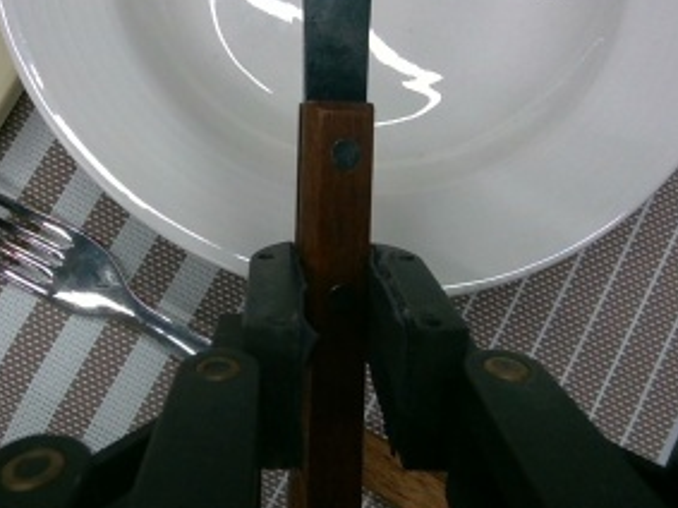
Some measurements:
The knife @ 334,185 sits 8.4 cm from the camera.
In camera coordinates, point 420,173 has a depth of 15.5 cm.
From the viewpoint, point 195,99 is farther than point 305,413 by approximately 5.7 cm.
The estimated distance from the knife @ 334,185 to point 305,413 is 4.0 cm.
